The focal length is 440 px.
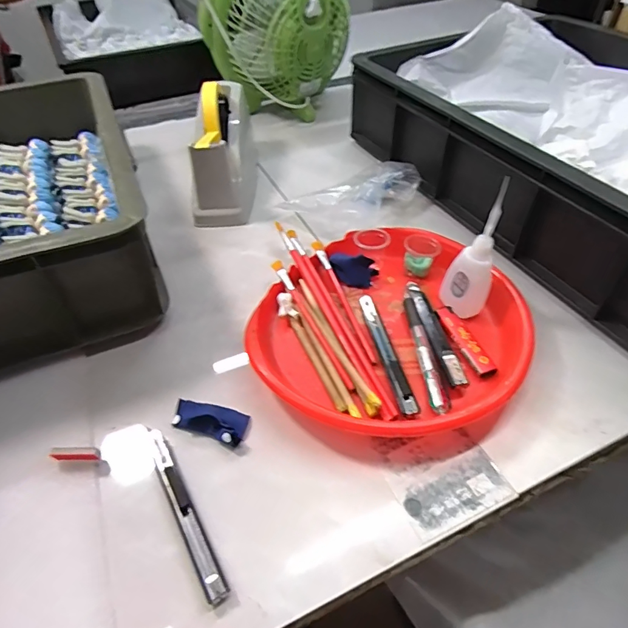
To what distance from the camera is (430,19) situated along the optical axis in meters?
1.190

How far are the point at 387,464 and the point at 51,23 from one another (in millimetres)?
1115

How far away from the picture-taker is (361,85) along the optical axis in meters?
0.625

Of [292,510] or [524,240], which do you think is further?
[524,240]

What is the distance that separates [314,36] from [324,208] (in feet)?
1.023

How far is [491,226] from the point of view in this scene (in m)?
0.383

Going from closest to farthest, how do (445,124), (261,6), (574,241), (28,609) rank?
(28,609)
(574,241)
(445,124)
(261,6)

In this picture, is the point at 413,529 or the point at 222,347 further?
the point at 222,347

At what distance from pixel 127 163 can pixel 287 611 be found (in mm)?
390

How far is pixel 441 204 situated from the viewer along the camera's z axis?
0.576 meters

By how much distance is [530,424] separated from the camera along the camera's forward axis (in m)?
0.360

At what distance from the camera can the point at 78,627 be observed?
0.891ft

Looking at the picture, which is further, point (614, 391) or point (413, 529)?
point (614, 391)

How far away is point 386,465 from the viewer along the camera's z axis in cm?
33.8

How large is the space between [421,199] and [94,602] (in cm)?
53.1

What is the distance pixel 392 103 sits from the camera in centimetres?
57.4

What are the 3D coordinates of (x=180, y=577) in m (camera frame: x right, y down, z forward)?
(-0.086, 0.170, 0.286)

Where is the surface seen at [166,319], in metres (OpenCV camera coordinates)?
(-0.151, 0.005, 0.451)

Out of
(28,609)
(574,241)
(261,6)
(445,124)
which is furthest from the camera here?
(261,6)

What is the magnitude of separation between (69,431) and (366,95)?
0.551 m

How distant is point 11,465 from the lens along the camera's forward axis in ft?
1.118

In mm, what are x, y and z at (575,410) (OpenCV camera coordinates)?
(217, 80, 367)

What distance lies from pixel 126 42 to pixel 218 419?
930 mm
